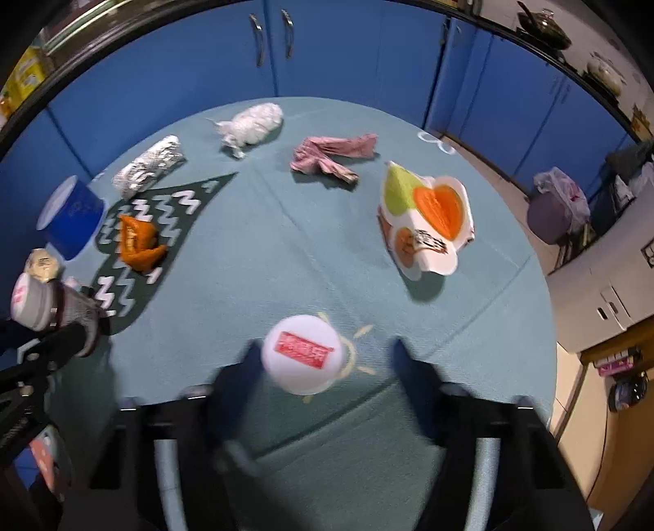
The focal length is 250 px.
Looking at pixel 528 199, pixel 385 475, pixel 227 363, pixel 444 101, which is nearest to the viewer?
pixel 385 475

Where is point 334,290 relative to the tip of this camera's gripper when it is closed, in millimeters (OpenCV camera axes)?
(3, -29, 8)

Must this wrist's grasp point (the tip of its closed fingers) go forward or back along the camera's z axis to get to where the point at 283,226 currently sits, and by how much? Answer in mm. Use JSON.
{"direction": "forward", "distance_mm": 28}

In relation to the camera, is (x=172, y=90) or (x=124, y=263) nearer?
(x=124, y=263)

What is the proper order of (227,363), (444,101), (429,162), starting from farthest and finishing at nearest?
(444,101) → (429,162) → (227,363)

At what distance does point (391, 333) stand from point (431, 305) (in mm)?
29

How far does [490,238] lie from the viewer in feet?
0.501

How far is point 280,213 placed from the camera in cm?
16.3

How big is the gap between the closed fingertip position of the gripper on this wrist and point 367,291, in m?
0.037

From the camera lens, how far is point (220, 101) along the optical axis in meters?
0.327

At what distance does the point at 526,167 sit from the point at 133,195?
1.486 meters

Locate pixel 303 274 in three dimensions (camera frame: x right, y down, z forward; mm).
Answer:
(-13, -2, 142)

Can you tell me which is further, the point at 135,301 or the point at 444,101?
the point at 444,101

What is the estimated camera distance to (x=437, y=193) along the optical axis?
12.8 centimetres

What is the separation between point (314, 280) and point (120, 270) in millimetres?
154

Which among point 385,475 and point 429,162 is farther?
point 429,162

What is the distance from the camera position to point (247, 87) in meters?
0.340

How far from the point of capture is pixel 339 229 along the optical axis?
156 millimetres

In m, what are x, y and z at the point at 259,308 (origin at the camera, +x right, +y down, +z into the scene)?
(-0.037, 0.017, 0.133)

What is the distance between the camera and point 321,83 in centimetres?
43.9

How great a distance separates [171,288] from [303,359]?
98 millimetres

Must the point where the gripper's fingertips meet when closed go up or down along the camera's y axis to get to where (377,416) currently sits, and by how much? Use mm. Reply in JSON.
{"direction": "down", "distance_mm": 31}

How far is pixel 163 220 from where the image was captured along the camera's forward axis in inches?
6.50

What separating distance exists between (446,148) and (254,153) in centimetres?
18.1

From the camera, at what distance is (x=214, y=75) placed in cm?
27.9

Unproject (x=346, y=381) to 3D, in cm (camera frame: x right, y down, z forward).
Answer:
(1.0, 5.1, 11.5)

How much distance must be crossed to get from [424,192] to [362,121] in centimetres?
14.6
